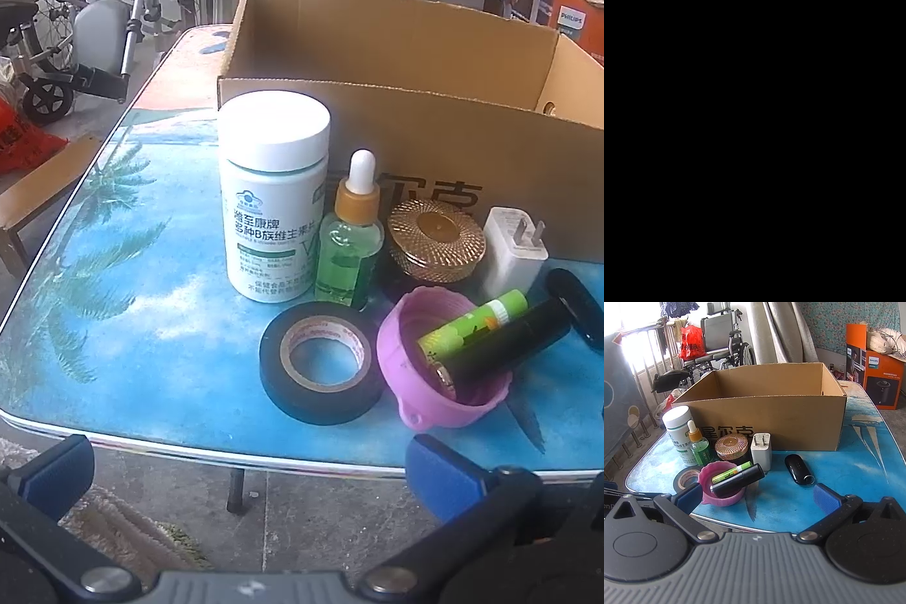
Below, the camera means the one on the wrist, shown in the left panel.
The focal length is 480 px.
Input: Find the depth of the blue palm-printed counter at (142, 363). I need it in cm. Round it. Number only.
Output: 26
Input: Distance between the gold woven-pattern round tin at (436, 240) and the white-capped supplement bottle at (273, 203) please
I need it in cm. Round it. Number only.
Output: 10
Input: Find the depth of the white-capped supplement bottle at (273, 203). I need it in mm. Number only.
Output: 220
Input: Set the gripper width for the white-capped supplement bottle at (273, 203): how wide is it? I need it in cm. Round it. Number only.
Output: 5
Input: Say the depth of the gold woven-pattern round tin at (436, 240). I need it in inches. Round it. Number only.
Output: 10
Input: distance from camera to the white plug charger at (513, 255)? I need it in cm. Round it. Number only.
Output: 24
